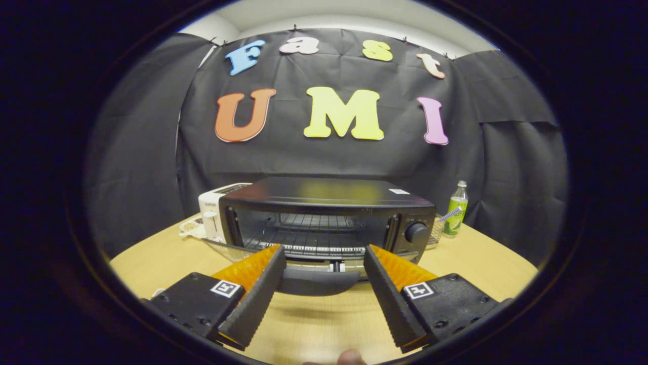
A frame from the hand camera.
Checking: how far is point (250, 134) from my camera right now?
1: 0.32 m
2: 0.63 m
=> 2
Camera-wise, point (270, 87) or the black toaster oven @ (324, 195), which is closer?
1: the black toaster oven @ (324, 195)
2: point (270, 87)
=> 1
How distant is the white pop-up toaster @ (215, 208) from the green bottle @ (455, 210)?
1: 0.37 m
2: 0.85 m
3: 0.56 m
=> 3
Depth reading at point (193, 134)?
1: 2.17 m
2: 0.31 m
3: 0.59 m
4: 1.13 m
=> 3
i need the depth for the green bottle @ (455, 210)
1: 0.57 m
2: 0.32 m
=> 2
